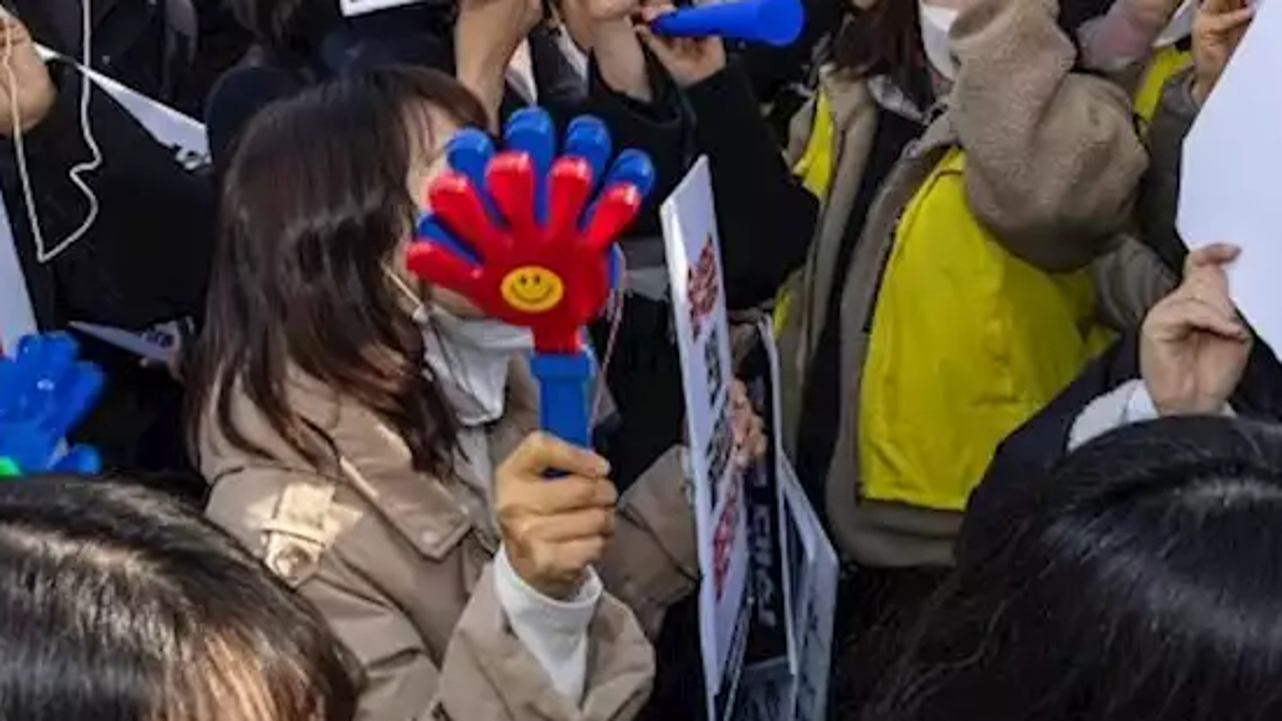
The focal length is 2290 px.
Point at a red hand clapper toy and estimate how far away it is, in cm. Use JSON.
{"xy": [533, 245], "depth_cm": 170.0}
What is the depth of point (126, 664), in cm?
118.6
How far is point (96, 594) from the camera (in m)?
1.21
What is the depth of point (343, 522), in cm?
176.7
